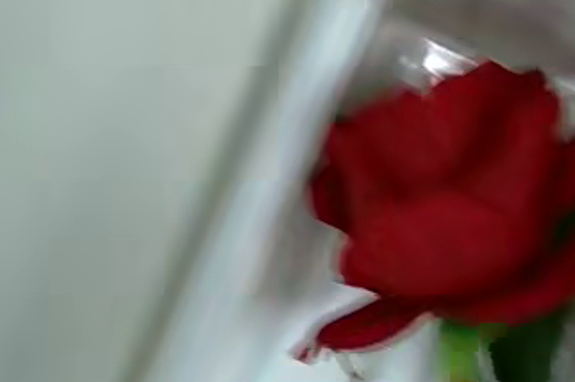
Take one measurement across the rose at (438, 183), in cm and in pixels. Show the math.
True size ≈ 7.4 cm
Edge pixels: (422, 92), (463, 322)
Apparent size = sqrt((463 - 422)^2 + (322 - 92)^2) = 234 px
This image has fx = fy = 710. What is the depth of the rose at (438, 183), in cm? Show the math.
Depth = focal length * true size / apparent size = 710 * 7.4 / 234 = 22.5 cm
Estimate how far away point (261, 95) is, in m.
0.25
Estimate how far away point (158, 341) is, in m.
0.27
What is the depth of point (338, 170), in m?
0.24
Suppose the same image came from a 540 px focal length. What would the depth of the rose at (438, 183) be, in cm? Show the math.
Depth = focal length * true size / apparent size = 540 * 7.4 / 234 = 17.1 cm
